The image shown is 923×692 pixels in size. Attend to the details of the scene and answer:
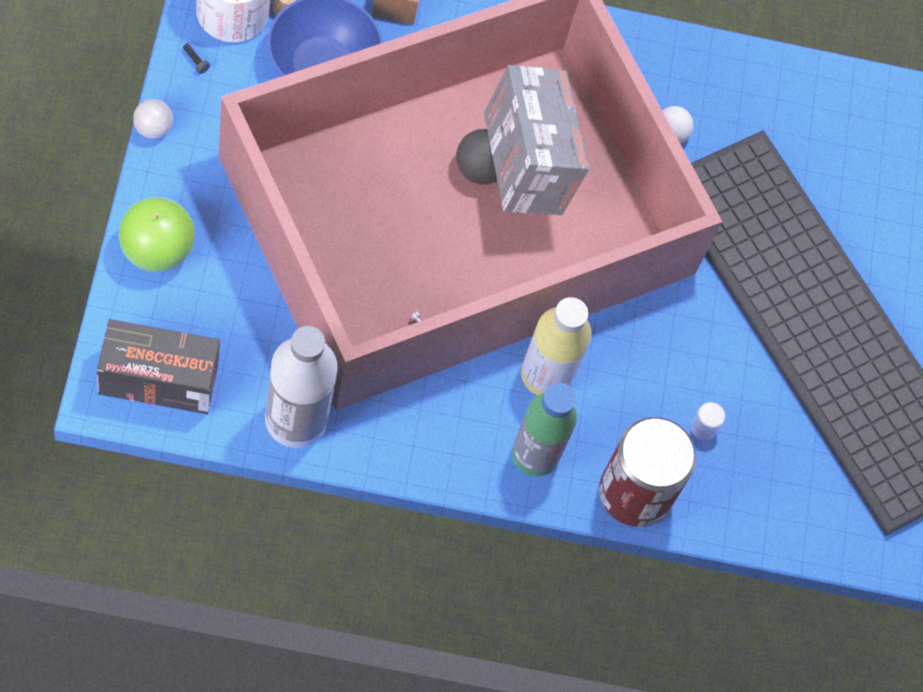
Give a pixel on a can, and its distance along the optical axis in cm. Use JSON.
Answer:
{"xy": [647, 471], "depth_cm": 207.2}

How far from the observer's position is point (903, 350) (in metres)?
2.27

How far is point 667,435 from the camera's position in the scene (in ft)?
6.85

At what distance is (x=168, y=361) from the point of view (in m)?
2.11

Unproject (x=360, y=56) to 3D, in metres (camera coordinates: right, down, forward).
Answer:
(-0.100, -0.285, 2.200)

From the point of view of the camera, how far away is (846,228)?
2.33 m

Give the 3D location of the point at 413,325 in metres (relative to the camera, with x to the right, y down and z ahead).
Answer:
(-0.045, -0.019, 2.091)

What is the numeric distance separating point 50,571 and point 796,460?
1157 mm

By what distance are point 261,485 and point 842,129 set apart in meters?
1.03

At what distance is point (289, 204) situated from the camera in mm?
2257

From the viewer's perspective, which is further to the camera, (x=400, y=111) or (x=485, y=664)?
(x=400, y=111)

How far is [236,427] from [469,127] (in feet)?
1.35

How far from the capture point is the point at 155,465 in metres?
3.03

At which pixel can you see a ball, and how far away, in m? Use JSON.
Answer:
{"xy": [152, 119], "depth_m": 2.237}

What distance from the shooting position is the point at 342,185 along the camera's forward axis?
2273 millimetres

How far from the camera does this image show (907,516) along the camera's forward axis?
2191 millimetres

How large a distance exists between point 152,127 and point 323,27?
0.727 feet

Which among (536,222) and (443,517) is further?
(443,517)
